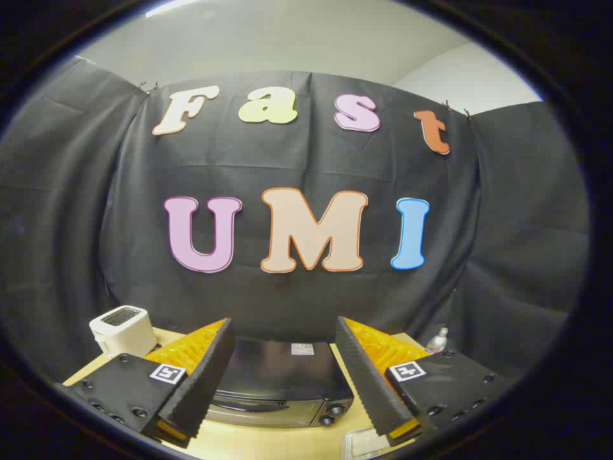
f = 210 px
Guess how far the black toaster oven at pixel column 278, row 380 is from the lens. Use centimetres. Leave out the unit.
28.2

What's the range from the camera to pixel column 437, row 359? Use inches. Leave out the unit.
2.5

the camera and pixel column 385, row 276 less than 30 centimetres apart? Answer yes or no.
No.

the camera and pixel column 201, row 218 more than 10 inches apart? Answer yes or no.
Yes.

